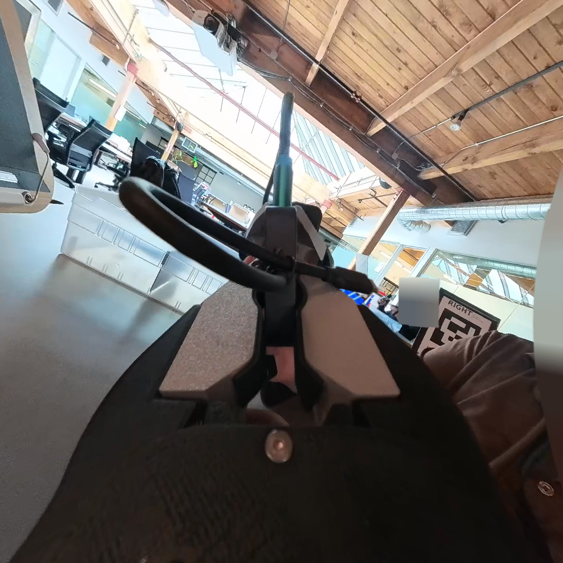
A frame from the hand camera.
What distance separates the wood-beam ceiling at [426, 61] from the camera? (Unit: m) Format: JSON
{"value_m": 2.64}
What distance separates the dark switch at [279, 231] from the camera? (Unit: m) Format: JSON
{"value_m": 0.10}
What distance separates point [411, 143] from the camera? (Unit: m) Format: JSON
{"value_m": 3.53}
What distance separates the small plug at [350, 279] from the camera? (Unit: m) Format: JSON
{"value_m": 0.11}
What distance separates the black-framed marker card at [456, 326] from the camera? (Unit: m) Format: JSON
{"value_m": 0.93}
What distance separates the brown sleeve at [487, 381] from the camera? (Unit: m) Format: JSON
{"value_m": 0.32}
At what distance from the camera does point [376, 68] appear? (Unit: m) Format: JSON
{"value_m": 3.06}
What's the additional depth of point [491, 181] compared with point [554, 87]? (Unit: m) Format: JSON
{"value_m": 1.43}
